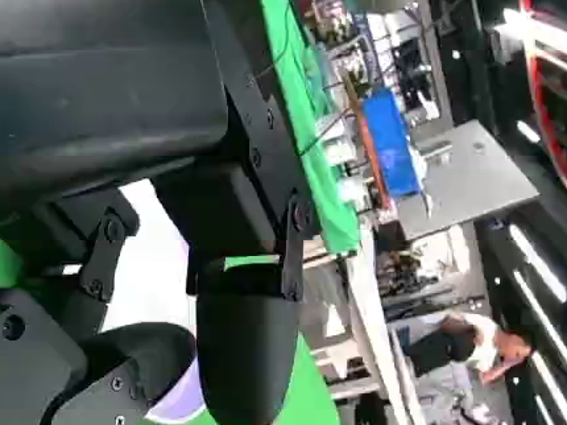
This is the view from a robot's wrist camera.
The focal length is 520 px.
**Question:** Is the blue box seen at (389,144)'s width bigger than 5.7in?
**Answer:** No.

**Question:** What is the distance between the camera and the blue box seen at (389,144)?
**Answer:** 117.2cm.

